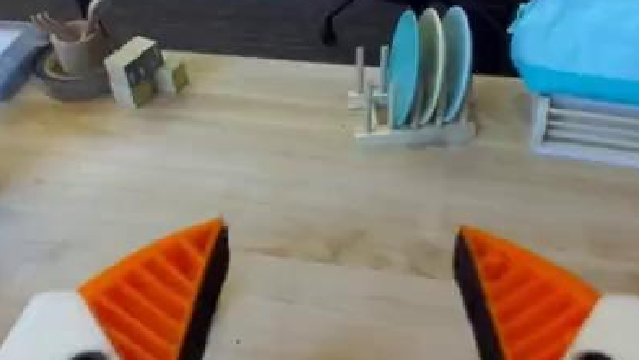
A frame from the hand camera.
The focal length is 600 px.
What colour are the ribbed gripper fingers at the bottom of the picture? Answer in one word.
Orange
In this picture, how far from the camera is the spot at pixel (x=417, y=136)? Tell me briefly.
Its depth is about 63.4 centimetres.
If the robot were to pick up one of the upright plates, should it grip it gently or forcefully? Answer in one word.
Gently
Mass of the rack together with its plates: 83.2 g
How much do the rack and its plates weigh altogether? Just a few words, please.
83.2 g
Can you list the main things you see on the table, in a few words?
Plates in a rack, patterned blocks, a container of utensils, a blue item on a white slatted object
